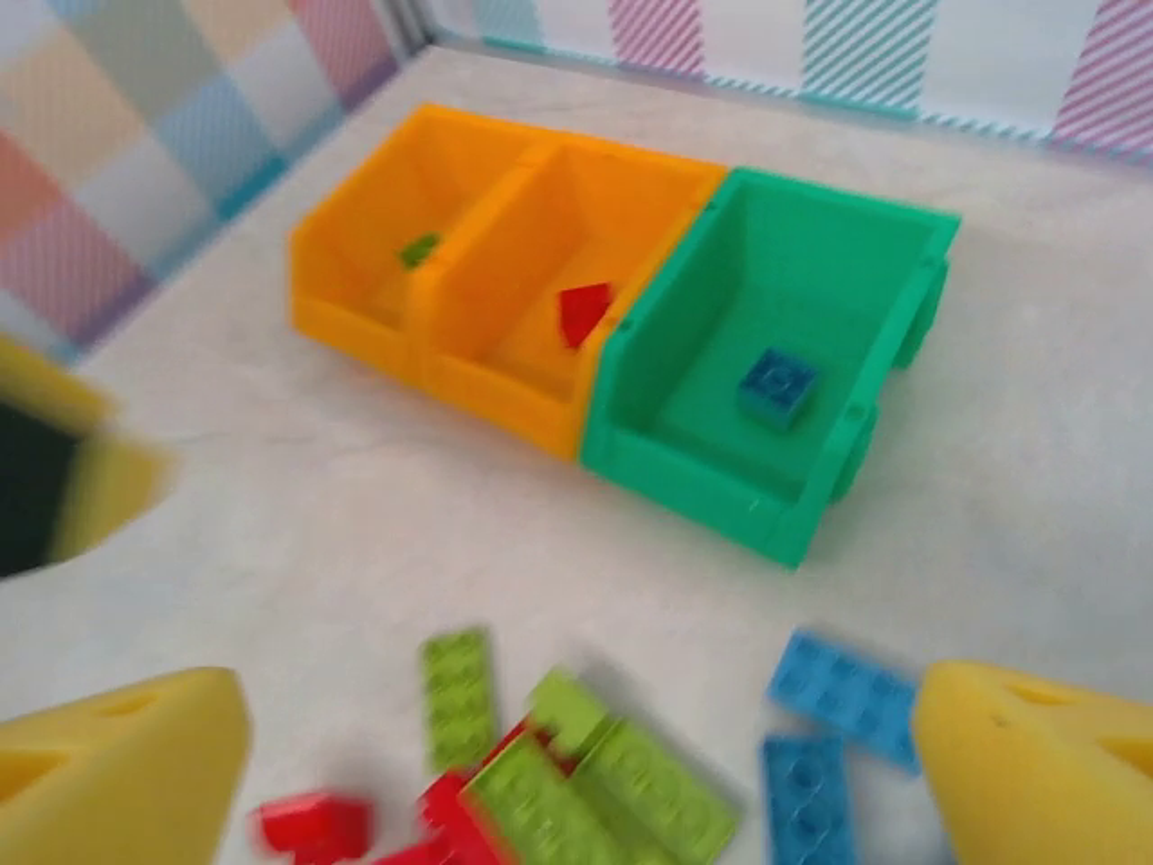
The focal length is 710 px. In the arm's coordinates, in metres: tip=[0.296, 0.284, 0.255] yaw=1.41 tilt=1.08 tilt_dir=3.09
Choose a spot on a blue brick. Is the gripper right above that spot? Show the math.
Blue brick: at (822, 680)
Where the gripper would land: (706, 854)
Error right in the picture ≈ 0.056 m
Error up in the picture ≈ 0.061 m
Picture right, in the arm's axes = (cos(yaw), sin(yaw)) = (cos(1.41), sin(1.41)) = (0.160, 0.987)
Picture up, in the arm's axes = (-sin(yaw), cos(yaw)) = (-0.987, 0.160)
Move = error right × picture right + error up × picture up = 0.056 × (0.160, 0.987) + 0.061 × (-0.987, 0.160) = (-0.051, 0.065) m
Target = tip + move = (0.296, 0.284) + (-0.051, 0.065) = (0.245, 0.349) m
Length of the move = √((-0.051)² + 0.065²) = 0.083 m
Lined up (within 0.02 m)? 0.083 ≥ 0.02, so no
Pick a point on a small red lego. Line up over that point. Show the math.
Small red lego: at (321, 828)
Where the gripper would land: (706, 854)
Error right in the picture ≈ -0.154 m
Error up in the picture ≈ 0.011 m
Picture right, in the arm's axes = (cos(yaw), sin(yaw)) = (cos(1.41), sin(1.41)) = (0.160, 0.987)
Picture up, in the arm's axes = (-sin(yaw), cos(yaw)) = (-0.987, 0.160)
Move = error right × picture right + error up × picture up = -0.154 × (0.160, 0.987) + 0.011 × (-0.987, 0.160) = (-0.035, -0.150) m
Target = tip + move = (0.296, 0.284) + (-0.035, -0.150) = (0.261, 0.134) m
Length of the move = √((-0.035)² + (-0.150)²) = 0.154 m
Lined up before the move (within 0.02 m)? 0.154 ≥ 0.02, so no
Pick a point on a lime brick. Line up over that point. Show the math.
Lime brick: at (454, 658)
Where the gripper would land: (706, 854)
Error right in the picture ≈ -0.113 m
Error up in the picture ≈ 0.087 m
Picture right, in the arm's axes = (cos(yaw), sin(yaw)) = (cos(1.41), sin(1.41)) = (0.160, 0.987)
Picture up, in the arm's axes = (-sin(yaw), cos(yaw)) = (-0.987, 0.160)
Move = error right × picture right + error up × picture up = -0.113 × (0.160, 0.987) + 0.087 × (-0.987, 0.160) = (-0.104, -0.098) m
Target = tip + move = (0.296, 0.284) + (-0.104, -0.098) = (0.192, 0.186) m
Length of the move = √((-0.104)² + (-0.098)²) = 0.143 m
Lined up before the move (within 0.02 m)? 0.143 ≥ 0.02, so no
